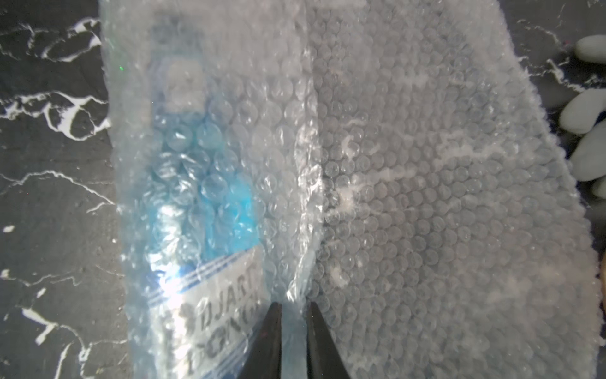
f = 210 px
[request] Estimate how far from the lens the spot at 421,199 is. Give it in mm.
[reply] approximately 134 mm
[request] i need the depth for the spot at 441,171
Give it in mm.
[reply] approximately 136 mm
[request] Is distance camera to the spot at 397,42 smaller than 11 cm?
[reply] no
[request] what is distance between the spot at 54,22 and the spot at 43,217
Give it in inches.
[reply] approximately 4.4 in
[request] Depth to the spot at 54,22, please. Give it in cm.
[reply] approximately 13.0 cm
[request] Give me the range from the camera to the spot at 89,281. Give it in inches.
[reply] approximately 4.7 in
